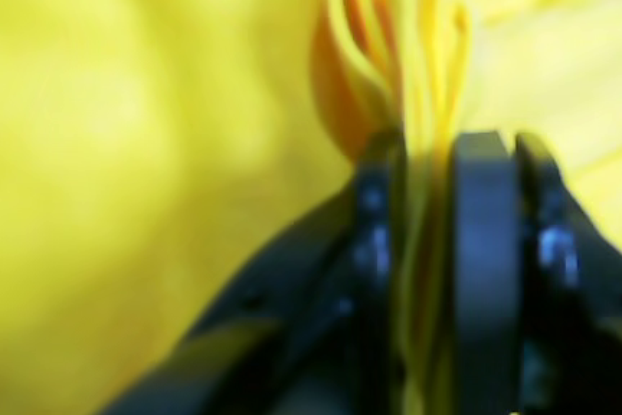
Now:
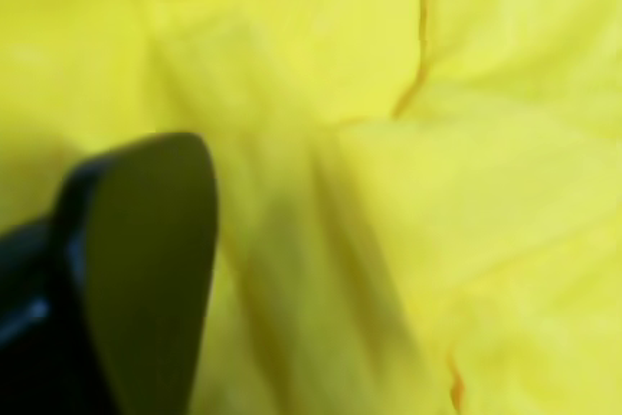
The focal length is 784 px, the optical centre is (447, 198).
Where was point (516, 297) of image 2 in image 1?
out of view
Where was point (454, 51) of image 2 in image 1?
out of view
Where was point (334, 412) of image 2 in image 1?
hidden
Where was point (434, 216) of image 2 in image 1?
[594, 95]
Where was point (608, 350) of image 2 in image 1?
out of view
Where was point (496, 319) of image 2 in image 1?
out of view
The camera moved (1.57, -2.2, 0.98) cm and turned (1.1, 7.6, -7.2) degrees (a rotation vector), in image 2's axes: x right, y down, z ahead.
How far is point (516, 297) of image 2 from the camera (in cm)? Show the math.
In image 1: out of view, so can't triangulate
Estimated depth ~ 18.8 cm
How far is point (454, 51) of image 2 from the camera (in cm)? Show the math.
In image 1: out of view, so can't triangulate
Estimated depth ~ 19.7 cm
